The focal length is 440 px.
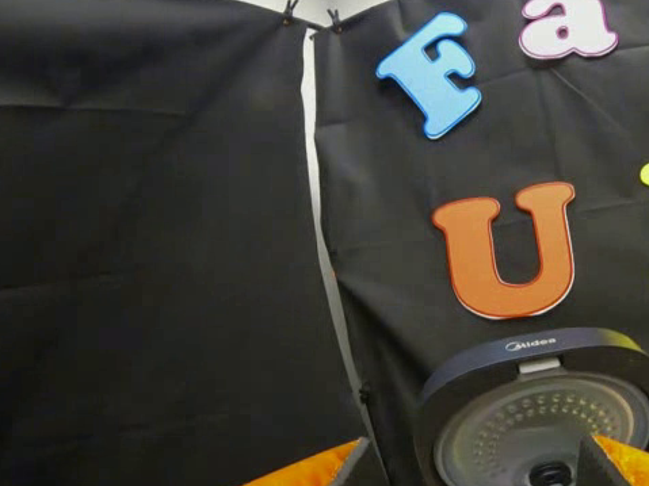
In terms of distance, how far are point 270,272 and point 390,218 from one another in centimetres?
31.2

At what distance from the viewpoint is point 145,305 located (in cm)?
77.9

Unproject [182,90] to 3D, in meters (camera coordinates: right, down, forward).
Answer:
(-0.345, -0.371, 0.883)

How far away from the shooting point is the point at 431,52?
0.984 m

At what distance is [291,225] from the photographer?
1.028 m

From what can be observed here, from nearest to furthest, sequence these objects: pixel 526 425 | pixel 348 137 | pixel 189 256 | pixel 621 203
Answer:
1. pixel 526 425
2. pixel 621 203
3. pixel 189 256
4. pixel 348 137

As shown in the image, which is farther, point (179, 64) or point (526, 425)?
point (179, 64)

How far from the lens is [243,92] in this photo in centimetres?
98.9

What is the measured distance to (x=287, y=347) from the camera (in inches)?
37.58

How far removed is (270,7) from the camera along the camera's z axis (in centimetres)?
107.5

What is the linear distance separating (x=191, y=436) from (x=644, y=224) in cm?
100.8

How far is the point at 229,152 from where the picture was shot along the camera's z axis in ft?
3.119

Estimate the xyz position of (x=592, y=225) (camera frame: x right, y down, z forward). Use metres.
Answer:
(0.514, -0.043, 0.720)

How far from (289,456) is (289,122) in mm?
893

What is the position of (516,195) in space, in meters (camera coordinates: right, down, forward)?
(0.394, -0.116, 0.829)

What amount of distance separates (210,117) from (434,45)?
58.2 centimetres

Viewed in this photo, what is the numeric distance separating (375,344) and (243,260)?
1.272 ft

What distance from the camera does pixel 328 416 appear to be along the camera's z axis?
0.972 meters

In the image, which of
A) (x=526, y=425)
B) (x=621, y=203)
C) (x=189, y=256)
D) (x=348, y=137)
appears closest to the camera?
(x=526, y=425)

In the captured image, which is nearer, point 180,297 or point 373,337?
point 180,297

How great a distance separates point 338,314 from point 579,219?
0.629m

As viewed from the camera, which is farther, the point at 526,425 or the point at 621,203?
the point at 621,203

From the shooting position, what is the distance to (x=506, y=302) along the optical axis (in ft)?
2.705
